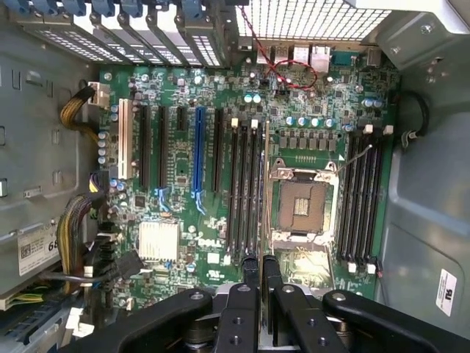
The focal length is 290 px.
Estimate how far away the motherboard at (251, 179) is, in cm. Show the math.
True size ≈ 30.7 cm
Endpoints: (110, 186), (388, 173)
Apparent size = √((388 - 110)² + (186 - 173)²) = 278 px
Distance from the camera = focal length · true size / apparent size = 290 · 30.7 / 278 = 32.0 cm
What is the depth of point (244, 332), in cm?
7.8
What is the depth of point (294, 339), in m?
0.083
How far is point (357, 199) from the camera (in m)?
0.311
